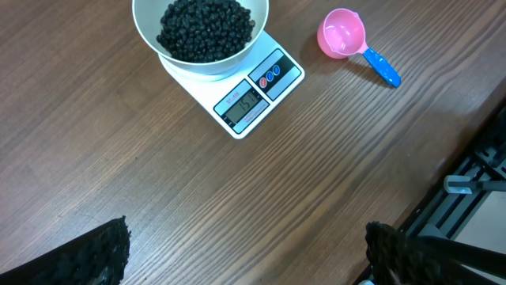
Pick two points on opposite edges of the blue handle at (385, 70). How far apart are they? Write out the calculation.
True size ≈ 7.7 cm
Edges: (367, 49), (398, 85)
Size in the image = sqrt((398 - 367)^2 + (85 - 49)^2) = 48 px
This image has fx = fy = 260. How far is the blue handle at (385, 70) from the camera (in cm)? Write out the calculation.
Distance = focal length * true size / size in the image = 260 * 7.7 / 48 = 41.7 cm
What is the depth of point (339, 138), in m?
0.40
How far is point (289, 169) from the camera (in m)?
0.39
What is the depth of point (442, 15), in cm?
45.0
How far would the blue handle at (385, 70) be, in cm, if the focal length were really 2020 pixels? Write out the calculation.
Distance = focal length * true size / size in the image = 2020 * 7.7 / 48 = 324.0 cm
